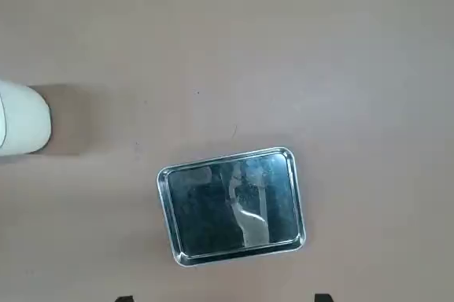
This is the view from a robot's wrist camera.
Input: How wide does the metal tray near (231, 206) measure?
Output: 10.5 inches
Input: Find the distance between the metal tray near (231, 206) and the camera.
Output: 23.6 inches
